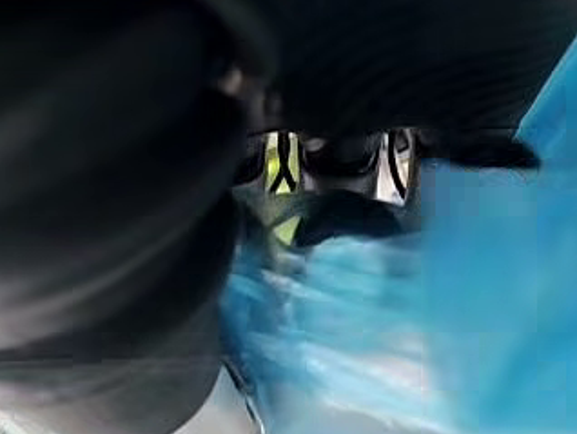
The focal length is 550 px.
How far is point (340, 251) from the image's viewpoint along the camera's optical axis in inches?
3.67

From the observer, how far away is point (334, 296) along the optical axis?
0.312ft

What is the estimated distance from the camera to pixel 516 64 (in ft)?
0.246

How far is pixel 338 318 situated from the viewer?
9.7cm

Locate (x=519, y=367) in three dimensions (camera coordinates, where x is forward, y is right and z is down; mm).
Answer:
(144, 63, 41)

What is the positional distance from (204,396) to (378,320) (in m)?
0.034

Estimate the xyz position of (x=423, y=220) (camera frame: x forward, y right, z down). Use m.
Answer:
(0.095, 0.023, 0.001)

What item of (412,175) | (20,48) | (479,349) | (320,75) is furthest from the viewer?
(479,349)

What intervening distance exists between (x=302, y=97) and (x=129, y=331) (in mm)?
37

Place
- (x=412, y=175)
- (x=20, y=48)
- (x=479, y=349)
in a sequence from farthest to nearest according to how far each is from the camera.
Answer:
(x=479, y=349)
(x=412, y=175)
(x=20, y=48)

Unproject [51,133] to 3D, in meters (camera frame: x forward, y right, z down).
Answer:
(0.051, -0.021, -0.007)

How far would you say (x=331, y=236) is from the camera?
0.093 meters

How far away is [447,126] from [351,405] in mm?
57

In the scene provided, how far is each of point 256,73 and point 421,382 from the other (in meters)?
0.104

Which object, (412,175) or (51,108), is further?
(412,175)

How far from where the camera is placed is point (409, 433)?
131 millimetres

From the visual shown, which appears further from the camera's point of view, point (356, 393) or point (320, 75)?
point (356, 393)

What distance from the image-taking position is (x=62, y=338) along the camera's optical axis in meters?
0.067

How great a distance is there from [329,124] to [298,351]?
0.044 m

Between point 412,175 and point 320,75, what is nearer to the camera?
point 320,75

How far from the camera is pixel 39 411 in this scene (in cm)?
7.3

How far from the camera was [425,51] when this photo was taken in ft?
0.232

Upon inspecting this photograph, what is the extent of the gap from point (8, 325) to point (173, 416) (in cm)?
3.2
